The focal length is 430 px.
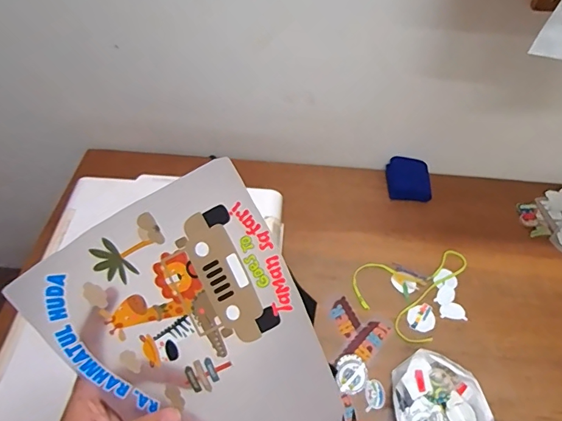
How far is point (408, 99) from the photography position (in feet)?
3.355

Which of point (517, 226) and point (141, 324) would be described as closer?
point (141, 324)

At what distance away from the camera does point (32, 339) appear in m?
0.685

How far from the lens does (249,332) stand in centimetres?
31.2

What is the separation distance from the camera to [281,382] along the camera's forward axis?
0.300m

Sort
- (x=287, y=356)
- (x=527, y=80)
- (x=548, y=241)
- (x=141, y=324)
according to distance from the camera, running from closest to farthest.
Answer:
(x=287, y=356) < (x=141, y=324) < (x=527, y=80) < (x=548, y=241)

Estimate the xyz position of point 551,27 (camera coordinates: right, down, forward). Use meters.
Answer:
(0.334, -0.226, 0.506)

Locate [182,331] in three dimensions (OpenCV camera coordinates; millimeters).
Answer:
(-75, 93, 336)

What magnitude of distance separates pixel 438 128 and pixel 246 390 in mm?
920

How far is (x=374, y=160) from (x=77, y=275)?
919mm

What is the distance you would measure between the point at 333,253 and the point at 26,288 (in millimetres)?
735

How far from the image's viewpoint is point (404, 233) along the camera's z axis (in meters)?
1.029

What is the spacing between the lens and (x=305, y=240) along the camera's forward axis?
1010 mm

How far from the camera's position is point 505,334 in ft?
2.867

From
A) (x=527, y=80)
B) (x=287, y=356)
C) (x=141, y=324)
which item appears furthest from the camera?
(x=527, y=80)

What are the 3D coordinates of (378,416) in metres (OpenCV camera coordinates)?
(0.180, 0.379, 0.777)

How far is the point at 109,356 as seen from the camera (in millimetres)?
354

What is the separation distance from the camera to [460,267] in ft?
3.191

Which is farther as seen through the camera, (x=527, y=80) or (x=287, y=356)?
(x=527, y=80)

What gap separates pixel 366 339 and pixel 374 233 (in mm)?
268

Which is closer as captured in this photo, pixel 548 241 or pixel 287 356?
pixel 287 356

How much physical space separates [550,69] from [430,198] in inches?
15.45

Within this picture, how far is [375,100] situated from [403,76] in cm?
8.6
